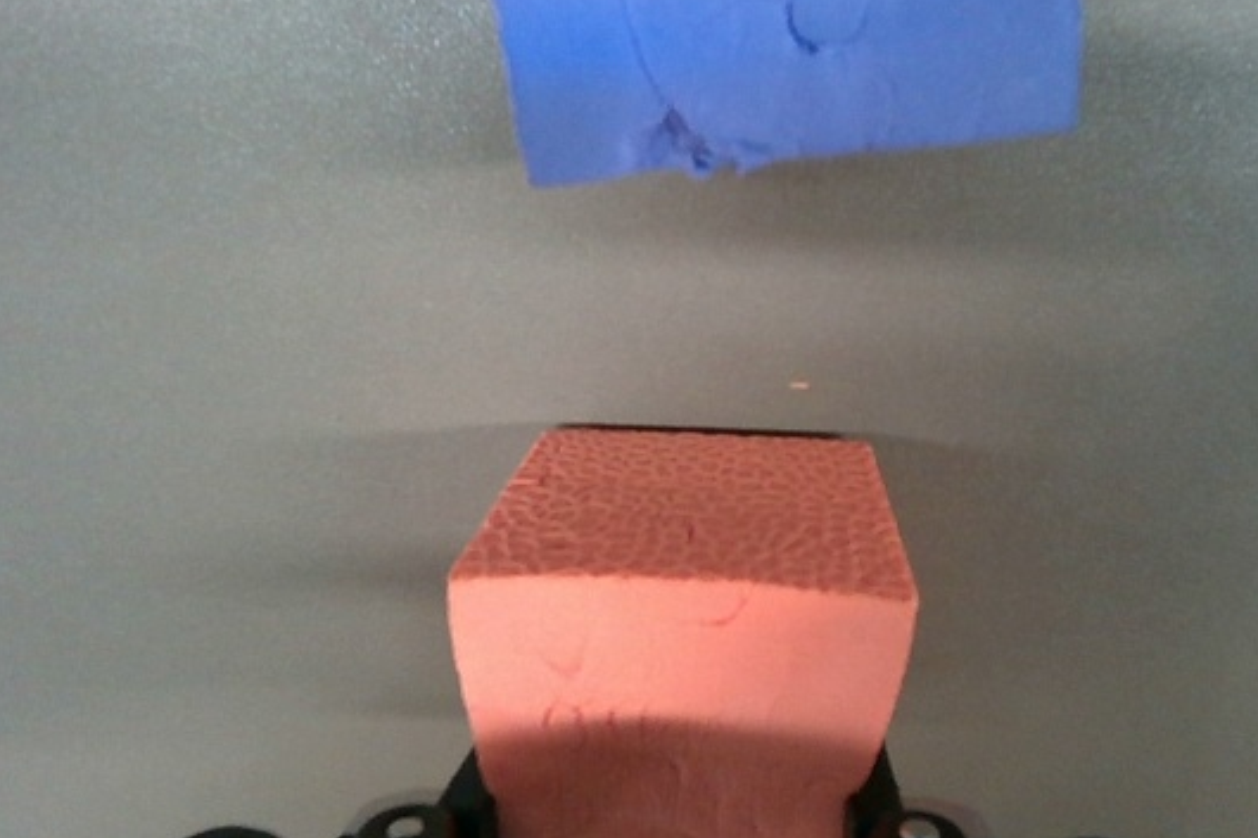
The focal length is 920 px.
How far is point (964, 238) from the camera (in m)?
0.162
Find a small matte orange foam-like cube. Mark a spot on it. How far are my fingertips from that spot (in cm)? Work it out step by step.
Where the fingertips would meet: at (685, 785), depth ~ 16.4 cm
Small matte orange foam-like cube: at (684, 604), depth ~ 11.5 cm
Forward = object depth - fingertip depth = 11.5 - 16.4 = -4.9 cm
Right of the fingertips ~ 0.3 cm
Down from the fingertips ~ -4.1 cm
Straight-line distance = sqrt(forward**2 + right**2 + down**2) = sqrt((-4.9)**2 + 0.3**2 + (-4.1)**2) = 6.4 cm
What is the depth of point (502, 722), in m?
0.121
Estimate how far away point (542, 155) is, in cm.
9.9
